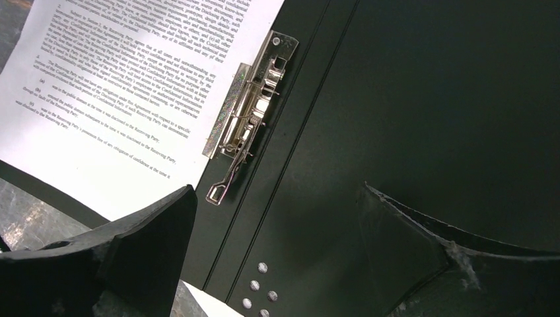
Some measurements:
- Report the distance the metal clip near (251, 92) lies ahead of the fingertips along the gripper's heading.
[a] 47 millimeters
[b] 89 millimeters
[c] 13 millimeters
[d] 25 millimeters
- [b] 89 millimeters
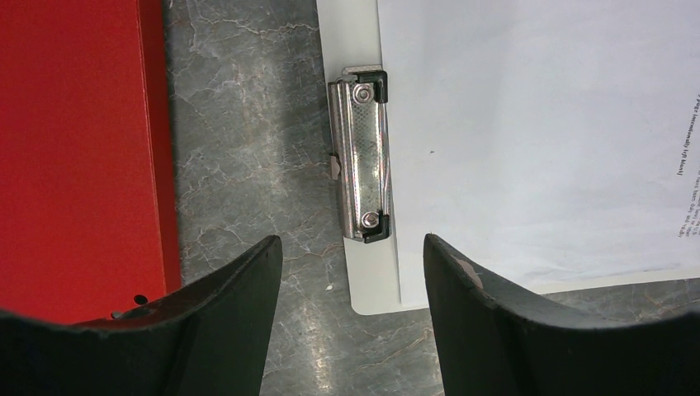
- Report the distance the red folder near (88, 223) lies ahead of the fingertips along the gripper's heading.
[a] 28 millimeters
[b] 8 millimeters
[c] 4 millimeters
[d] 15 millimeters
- [a] 28 millimeters
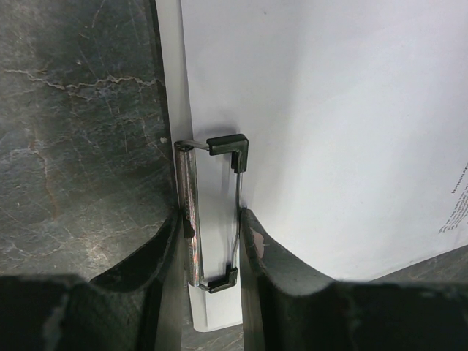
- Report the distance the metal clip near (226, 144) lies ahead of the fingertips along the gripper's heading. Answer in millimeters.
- 9 millimeters
